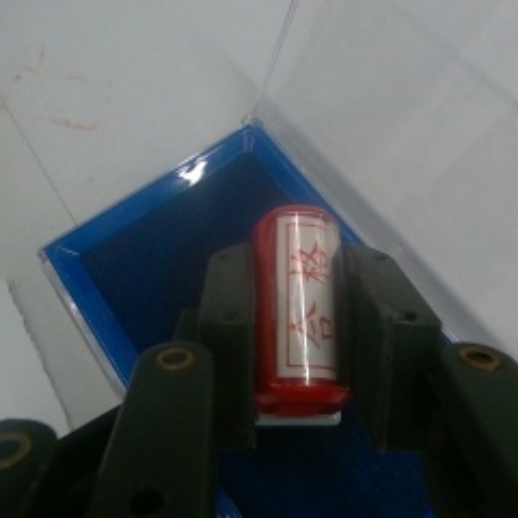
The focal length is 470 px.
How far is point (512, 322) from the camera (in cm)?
15.3
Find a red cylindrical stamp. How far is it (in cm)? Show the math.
Pixel: (296, 232)
Endpoints: (296, 205), (302, 415)
Size in pixels = √((302 - 296)² + (415 - 205)²) = 210 px
Real size ≈ 4.2 cm
Distance from the camera = focal length · real size / size in pixels = 470 · 4.2 / 210 = 9.4 cm
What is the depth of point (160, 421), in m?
0.06
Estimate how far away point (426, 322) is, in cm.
7.3
